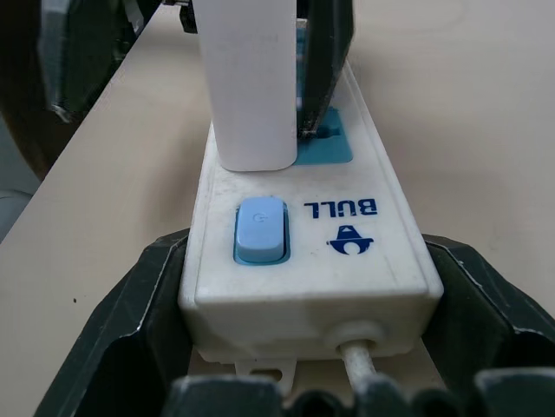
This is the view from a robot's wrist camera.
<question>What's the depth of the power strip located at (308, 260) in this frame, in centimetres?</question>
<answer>7.4</answer>
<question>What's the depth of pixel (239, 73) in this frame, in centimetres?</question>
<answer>7.8</answer>
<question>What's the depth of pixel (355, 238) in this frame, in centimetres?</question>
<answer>7.8</answer>
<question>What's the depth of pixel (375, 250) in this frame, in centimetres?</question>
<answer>7.5</answer>
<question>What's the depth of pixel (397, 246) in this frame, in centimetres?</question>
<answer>7.6</answer>
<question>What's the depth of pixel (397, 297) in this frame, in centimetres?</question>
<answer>6.8</answer>
